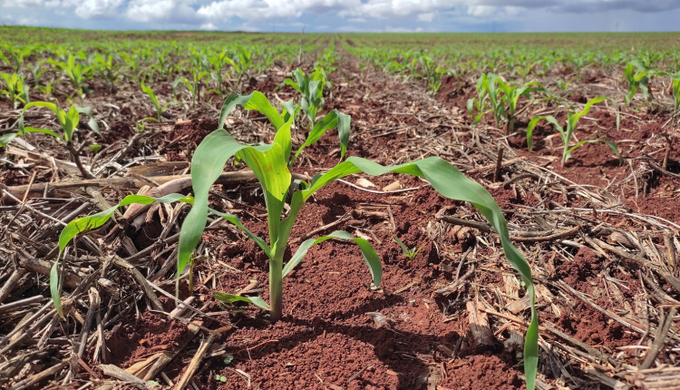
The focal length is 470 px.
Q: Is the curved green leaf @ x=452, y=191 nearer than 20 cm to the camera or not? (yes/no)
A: no
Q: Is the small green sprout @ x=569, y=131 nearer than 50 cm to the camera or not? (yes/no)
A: no
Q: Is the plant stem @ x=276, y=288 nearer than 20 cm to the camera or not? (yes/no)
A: no
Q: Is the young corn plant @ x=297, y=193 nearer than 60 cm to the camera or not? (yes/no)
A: yes
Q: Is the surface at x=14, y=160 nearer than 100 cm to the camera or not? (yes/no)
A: yes
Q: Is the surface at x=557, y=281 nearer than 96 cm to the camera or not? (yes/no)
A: yes
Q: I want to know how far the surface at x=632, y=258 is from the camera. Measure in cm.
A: 51.3 cm
